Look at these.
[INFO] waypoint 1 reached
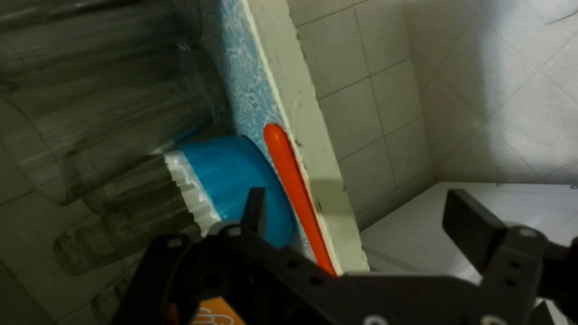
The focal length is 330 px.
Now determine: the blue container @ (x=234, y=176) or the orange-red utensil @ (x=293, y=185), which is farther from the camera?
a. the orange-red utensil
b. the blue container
b
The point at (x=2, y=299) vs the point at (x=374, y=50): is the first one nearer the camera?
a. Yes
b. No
a
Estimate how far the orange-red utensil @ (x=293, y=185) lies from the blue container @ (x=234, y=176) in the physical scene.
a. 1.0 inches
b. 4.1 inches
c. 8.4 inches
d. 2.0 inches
d
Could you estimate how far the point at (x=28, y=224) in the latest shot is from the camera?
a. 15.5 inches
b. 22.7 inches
a
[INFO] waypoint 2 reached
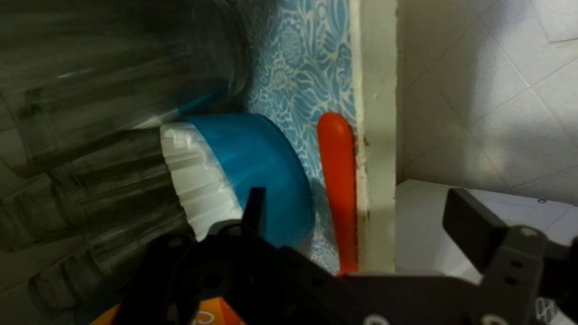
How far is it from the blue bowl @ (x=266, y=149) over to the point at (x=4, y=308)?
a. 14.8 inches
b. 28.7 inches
a
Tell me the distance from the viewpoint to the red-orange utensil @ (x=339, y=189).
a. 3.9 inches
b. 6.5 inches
b
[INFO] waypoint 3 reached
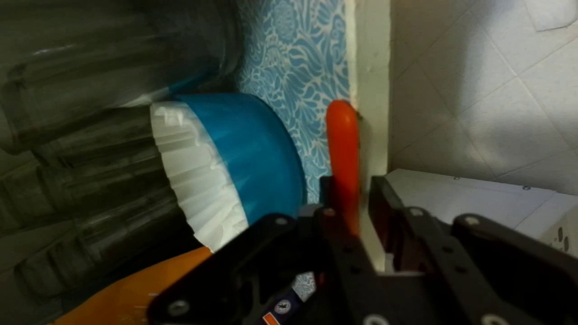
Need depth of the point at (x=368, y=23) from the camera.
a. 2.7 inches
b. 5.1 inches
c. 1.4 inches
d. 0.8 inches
b
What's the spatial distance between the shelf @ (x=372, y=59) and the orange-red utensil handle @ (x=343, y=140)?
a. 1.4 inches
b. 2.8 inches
a
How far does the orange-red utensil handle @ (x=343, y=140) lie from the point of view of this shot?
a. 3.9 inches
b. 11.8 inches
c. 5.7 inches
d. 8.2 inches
c
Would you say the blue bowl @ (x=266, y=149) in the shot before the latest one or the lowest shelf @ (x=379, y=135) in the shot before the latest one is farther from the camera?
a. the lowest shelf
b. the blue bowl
b
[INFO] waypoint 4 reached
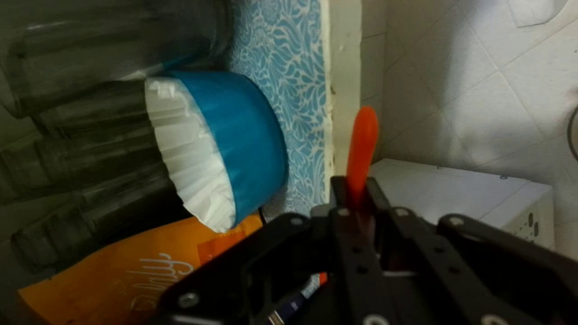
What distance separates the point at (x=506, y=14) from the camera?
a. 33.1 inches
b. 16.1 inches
b
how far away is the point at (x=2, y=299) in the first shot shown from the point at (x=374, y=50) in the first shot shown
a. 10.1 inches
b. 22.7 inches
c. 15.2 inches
b
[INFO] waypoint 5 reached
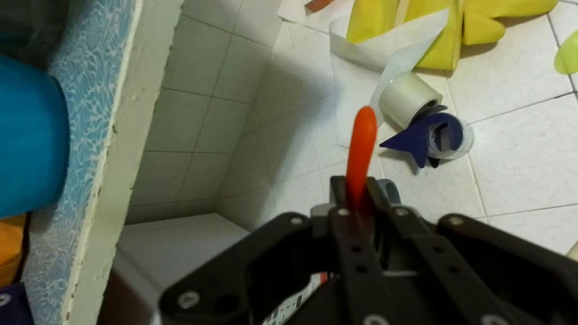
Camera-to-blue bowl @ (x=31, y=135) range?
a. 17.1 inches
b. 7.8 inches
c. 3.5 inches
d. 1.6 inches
b
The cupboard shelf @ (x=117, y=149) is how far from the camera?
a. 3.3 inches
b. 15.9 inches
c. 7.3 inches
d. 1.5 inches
c
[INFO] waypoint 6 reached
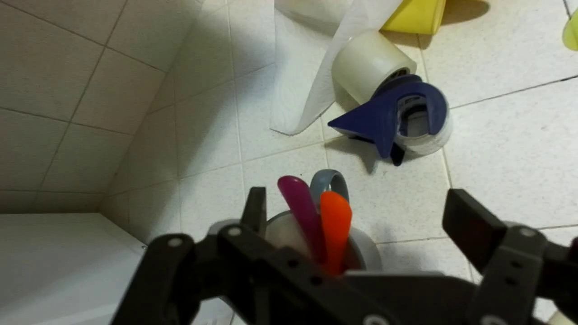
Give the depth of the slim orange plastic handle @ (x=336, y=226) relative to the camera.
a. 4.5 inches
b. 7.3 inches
b
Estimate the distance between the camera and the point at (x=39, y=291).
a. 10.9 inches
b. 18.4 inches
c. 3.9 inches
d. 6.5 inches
a
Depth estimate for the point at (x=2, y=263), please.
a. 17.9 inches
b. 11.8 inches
b
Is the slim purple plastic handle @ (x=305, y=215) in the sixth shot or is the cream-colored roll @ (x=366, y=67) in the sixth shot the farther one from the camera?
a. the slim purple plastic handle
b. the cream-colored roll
b
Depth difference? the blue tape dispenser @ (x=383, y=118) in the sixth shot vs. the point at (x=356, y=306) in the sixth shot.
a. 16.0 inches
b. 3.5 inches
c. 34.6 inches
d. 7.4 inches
d
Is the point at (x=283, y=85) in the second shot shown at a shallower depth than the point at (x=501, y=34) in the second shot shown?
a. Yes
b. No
a
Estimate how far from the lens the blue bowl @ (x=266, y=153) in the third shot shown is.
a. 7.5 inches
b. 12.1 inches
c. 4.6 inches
a
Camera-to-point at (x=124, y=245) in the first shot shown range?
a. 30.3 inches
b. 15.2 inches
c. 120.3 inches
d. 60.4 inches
b
